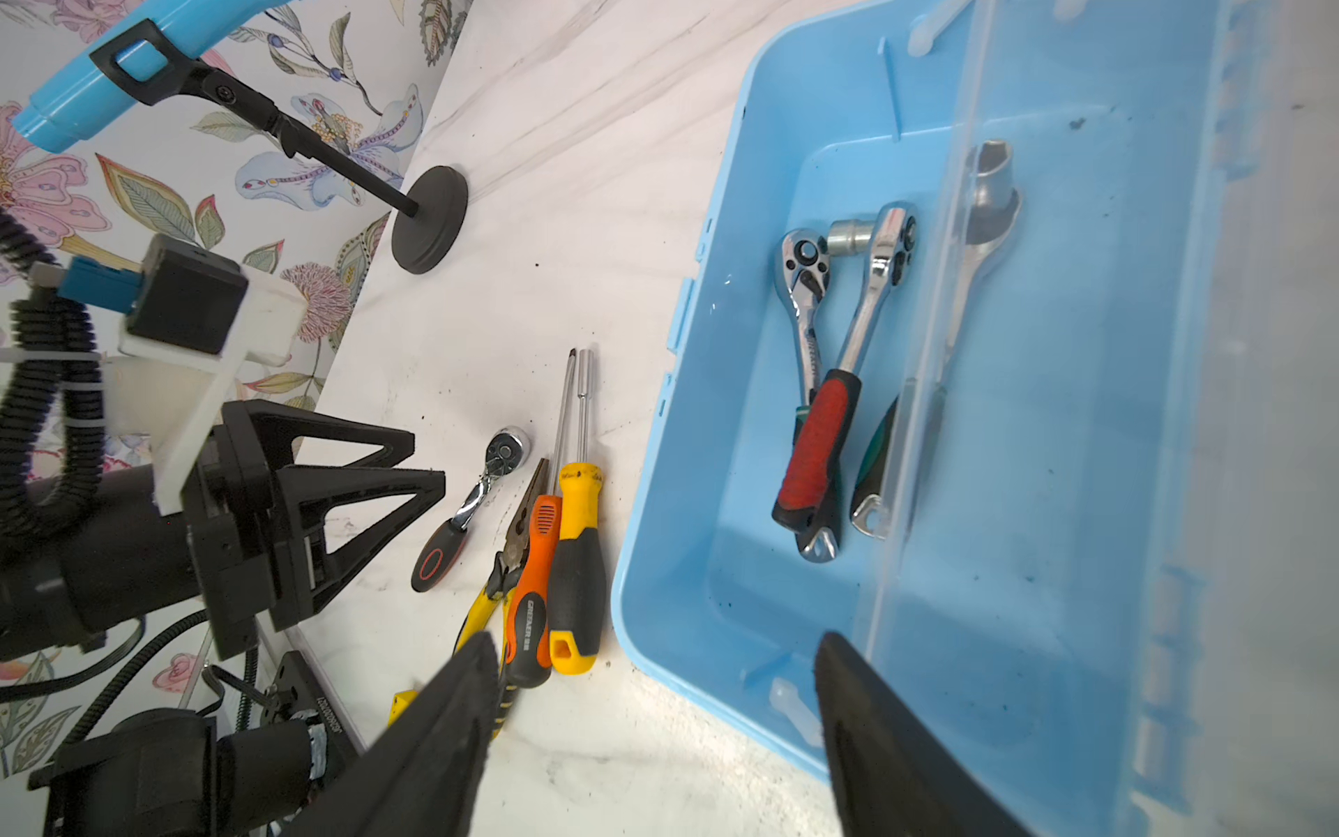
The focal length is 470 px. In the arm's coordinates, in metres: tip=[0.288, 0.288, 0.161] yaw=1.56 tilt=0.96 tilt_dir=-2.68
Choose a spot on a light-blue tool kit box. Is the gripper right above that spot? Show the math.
Light-blue tool kit box: pixel (1020, 597)
Where the gripper would land: (825, 613)
Offset right in the picture ≈ 0.073 m
Offset up in the picture ≈ 0.007 m
Picture right, in the arm's axes = (cos(yaw), sin(yaw)) = (cos(1.56), sin(1.56)) = (0.011, 1.000)
Picture up, in the arm's axes = (-sin(yaw), cos(yaw)) = (-1.000, 0.011)
Move = offset right * picture right + offset up * picture up = 0.073 * (0.011, 1.000) + 0.007 * (-1.000, 0.011) = (-0.006, 0.073) m
Goal = tip + move = (0.288, 0.288) + (-0.006, 0.073) = (0.282, 0.361) m
Distance to move = sqrt((-0.006)^2 + 0.073^2) = 0.073 m
Lined up (within 0.02 m)? 0.073 >= 0.02, so no
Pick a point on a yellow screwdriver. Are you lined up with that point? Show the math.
Yellow screwdriver: pixel (579, 577)
Where the gripper would land: (825, 613)
Offset right in the picture ≈ -0.124 m
Offset up in the picture ≈ 0.017 m
Picture right, in the arm's axes = (cos(yaw), sin(yaw)) = (cos(1.56), sin(1.56)) = (0.011, 1.000)
Picture up, in the arm's axes = (-sin(yaw), cos(yaw)) = (-1.000, 0.011)
Move = offset right * picture right + offset up * picture up = -0.124 * (0.011, 1.000) + 0.017 * (-1.000, 0.011) = (-0.018, -0.124) m
Goal = tip + move = (0.288, 0.288) + (-0.018, -0.124) = (0.270, 0.164) m
Distance to move = sqrt((-0.018)^2 + (-0.124)^2) = 0.125 m
Lined up (within 0.02 m)? 0.125 >= 0.02, so no
